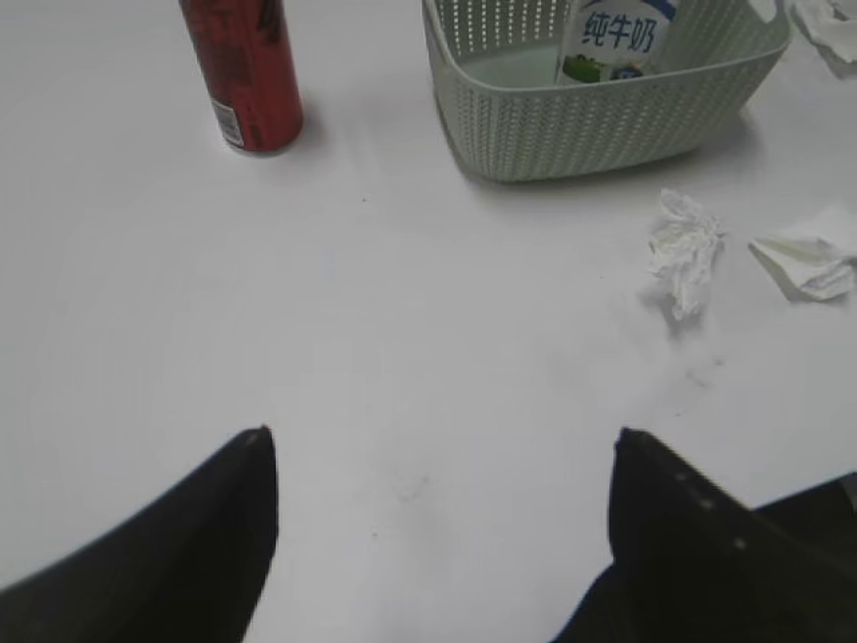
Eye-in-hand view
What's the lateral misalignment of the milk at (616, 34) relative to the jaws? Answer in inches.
Roughly 4.6 in to the right for the milk at (616, 34).
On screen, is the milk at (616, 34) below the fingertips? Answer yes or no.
No.
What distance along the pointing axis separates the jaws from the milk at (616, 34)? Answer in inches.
Roughly 14.6 in.
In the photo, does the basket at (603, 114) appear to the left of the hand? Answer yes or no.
No
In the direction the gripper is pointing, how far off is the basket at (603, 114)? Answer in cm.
29.3 cm along the approach axis.
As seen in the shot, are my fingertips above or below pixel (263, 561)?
In the shot, the fingertips are above pixel (263, 561).
